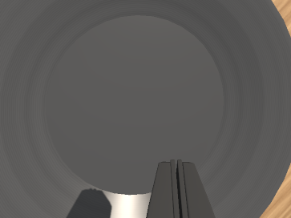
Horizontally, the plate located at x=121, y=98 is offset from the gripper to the left.
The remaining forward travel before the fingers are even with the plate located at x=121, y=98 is 0.058 m.
